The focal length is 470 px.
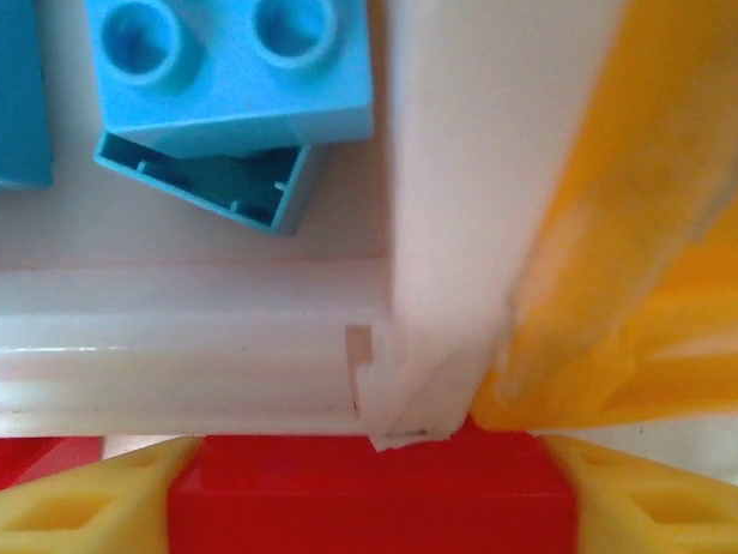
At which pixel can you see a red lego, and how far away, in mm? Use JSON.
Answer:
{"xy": [373, 499], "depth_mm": 72}

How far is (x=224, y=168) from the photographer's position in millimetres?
78

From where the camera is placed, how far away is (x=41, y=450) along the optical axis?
4.10 inches

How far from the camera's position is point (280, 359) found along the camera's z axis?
0.060 m

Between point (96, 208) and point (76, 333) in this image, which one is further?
point (96, 208)

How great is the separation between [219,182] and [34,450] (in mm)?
78

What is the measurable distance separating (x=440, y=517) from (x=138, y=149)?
76 mm

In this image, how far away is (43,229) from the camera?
0.318 feet

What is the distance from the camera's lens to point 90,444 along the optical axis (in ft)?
0.343

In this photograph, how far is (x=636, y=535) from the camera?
0.060 m

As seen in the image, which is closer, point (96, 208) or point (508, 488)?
point (508, 488)

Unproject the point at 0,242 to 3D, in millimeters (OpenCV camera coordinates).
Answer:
(-77, -7, 97)

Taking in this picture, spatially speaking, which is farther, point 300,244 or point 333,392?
point 300,244

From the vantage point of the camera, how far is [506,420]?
64 millimetres

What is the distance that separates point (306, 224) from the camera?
3.63 inches

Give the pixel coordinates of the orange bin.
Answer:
(654, 229)

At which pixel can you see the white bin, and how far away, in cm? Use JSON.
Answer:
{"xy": [175, 337], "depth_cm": 5.9}

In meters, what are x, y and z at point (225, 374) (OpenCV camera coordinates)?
(-0.019, 0.013, 0.063)

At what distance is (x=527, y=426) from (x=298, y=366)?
0.108ft
